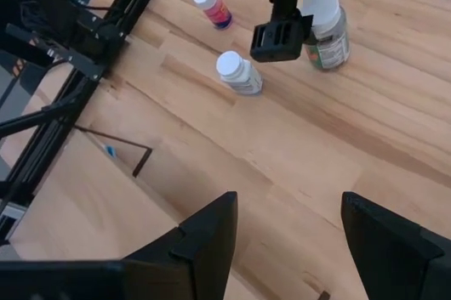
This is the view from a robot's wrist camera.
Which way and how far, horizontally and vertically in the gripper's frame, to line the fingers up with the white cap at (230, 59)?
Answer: To center the white cap at (230, 59) on the tool axis, the gripper moves 66 mm left and 43 mm up.
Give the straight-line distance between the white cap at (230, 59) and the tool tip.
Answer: The white cap at (230, 59) is located 345 mm from the end effector's fingertips.
